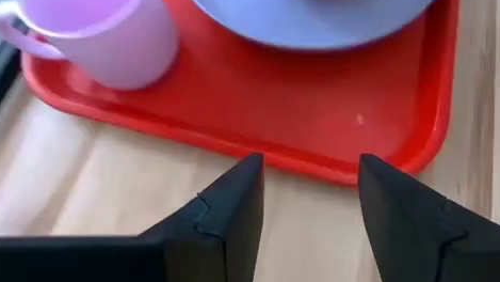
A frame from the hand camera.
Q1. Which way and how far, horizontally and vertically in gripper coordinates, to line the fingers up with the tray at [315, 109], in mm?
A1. Right: 14 mm, down: 39 mm

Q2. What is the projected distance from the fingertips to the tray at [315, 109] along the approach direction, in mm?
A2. Approximately 170 mm

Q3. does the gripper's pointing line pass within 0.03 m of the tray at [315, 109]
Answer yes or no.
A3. No

